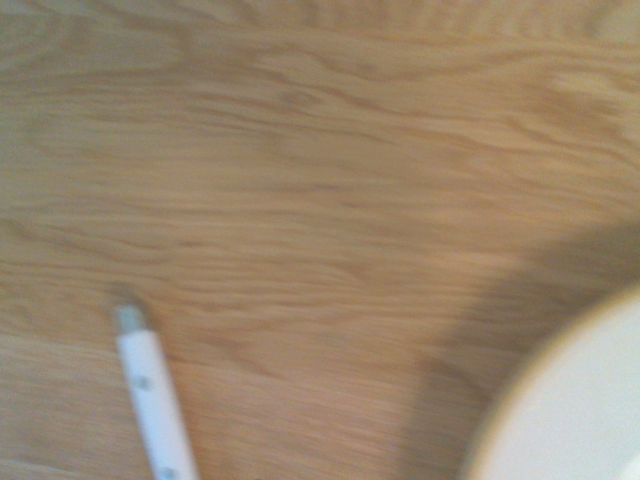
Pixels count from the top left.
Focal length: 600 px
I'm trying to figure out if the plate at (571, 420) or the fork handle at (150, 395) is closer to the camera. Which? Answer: The plate.
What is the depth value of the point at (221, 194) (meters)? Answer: 0.263 m.
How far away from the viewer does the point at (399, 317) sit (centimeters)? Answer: 24.2 cm.
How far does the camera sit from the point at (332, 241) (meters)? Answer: 0.252 m.
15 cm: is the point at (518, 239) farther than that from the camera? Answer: Yes.
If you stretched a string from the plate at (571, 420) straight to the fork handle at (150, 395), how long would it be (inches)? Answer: 6.1 in.
